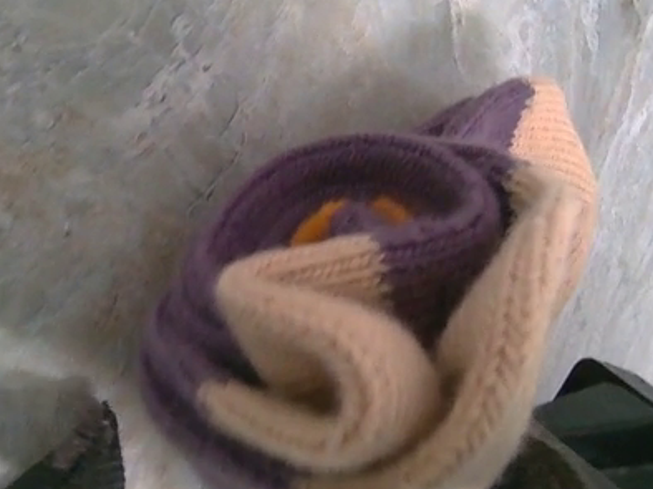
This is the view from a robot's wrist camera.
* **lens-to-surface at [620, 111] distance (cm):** 23
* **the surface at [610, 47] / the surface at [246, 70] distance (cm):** 16
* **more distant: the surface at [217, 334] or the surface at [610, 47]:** surface at [610, 47]
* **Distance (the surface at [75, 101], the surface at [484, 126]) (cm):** 7
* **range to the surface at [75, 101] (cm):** 8
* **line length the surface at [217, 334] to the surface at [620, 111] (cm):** 20
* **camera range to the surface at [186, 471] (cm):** 11
